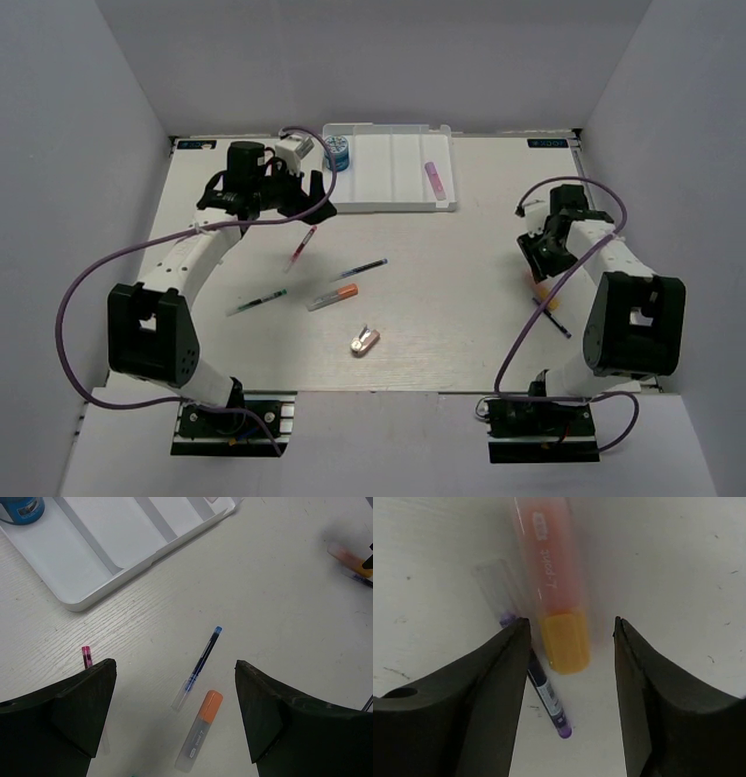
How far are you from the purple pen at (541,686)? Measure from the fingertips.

roughly 8.1 centimetres

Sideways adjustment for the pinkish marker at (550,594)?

1.1 centimetres to the left

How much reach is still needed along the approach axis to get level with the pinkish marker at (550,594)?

roughly 2.5 centimetres

